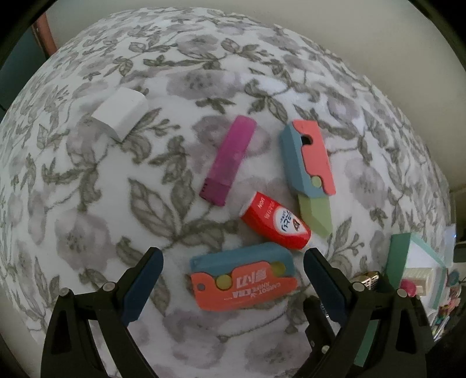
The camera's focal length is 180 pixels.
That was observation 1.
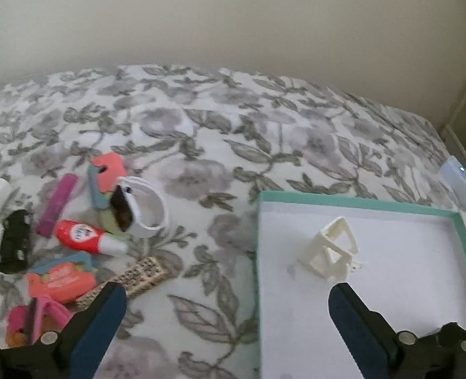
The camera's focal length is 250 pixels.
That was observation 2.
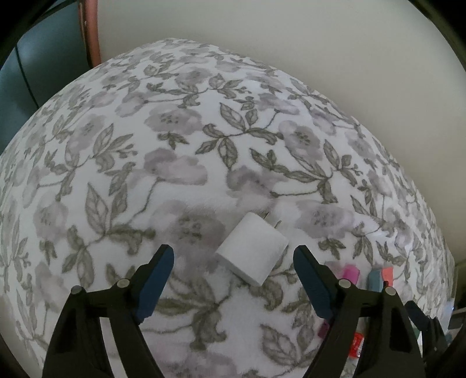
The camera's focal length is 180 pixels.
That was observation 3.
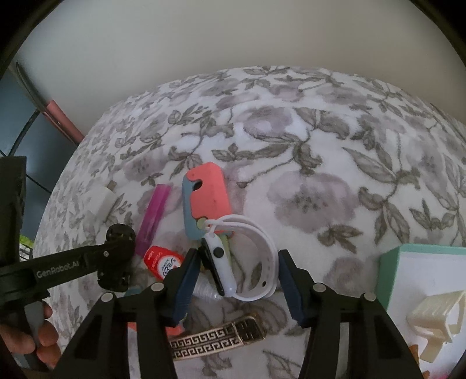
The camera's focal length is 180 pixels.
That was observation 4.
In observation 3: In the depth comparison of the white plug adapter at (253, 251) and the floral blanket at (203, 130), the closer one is the white plug adapter.
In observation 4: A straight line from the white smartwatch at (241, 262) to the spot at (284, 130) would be 14.0cm long.
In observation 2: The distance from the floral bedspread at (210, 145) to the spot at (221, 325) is 20.0cm.
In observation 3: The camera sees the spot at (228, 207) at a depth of 15.3cm.
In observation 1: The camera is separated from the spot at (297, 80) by 17.8cm.
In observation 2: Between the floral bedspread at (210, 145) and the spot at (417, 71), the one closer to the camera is the floral bedspread at (210, 145).
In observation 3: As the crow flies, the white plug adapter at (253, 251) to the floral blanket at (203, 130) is 14.6cm.
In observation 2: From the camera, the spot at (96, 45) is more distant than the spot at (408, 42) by 6.1cm.
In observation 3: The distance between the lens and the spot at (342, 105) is 30.0cm.
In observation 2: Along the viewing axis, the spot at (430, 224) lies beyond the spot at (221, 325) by 7.8cm.
